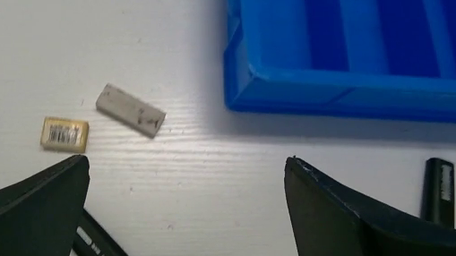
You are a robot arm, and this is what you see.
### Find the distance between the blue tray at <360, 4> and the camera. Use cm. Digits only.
36.1

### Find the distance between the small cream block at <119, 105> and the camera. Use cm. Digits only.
28.5

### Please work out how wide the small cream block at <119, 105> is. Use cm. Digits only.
2.3

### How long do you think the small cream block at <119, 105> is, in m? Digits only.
0.054

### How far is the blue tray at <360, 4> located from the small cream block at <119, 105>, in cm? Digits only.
26.7

